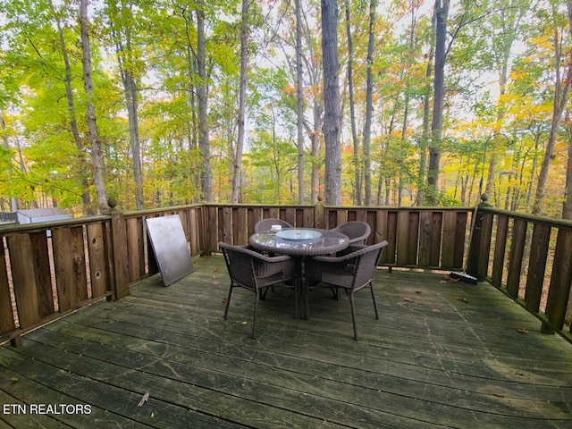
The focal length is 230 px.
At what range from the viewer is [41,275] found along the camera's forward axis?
2.05 m

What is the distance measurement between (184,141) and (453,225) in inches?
462

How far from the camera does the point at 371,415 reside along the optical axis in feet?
4.19

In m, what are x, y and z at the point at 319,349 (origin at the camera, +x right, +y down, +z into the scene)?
(0.26, 1.06, 1.84)

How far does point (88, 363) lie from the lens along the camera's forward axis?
1696 millimetres

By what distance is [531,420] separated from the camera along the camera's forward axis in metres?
1.26

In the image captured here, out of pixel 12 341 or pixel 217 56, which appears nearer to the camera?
pixel 12 341

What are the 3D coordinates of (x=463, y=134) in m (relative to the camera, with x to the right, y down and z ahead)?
(6.26, -2.82, 8.26)

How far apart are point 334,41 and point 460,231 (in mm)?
3646

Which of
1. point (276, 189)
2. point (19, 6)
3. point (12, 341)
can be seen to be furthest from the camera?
point (276, 189)

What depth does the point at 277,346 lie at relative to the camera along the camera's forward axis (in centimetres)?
187

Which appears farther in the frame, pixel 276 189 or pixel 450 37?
pixel 276 189

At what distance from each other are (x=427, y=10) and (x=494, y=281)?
10056 millimetres

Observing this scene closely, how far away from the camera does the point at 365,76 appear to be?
30.6ft

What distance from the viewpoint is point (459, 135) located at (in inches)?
326

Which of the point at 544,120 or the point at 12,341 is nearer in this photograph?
the point at 12,341

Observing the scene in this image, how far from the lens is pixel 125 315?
2354mm

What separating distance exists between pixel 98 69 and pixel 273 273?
8895mm

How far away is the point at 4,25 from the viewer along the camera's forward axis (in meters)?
5.14

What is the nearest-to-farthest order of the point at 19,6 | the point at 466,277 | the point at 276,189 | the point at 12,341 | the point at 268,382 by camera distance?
the point at 268,382 → the point at 12,341 → the point at 466,277 → the point at 19,6 → the point at 276,189

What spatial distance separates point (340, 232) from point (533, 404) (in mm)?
2066

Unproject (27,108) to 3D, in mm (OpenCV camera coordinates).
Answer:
(-7505, -3072, 6793)

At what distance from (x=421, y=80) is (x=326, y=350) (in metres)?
8.96
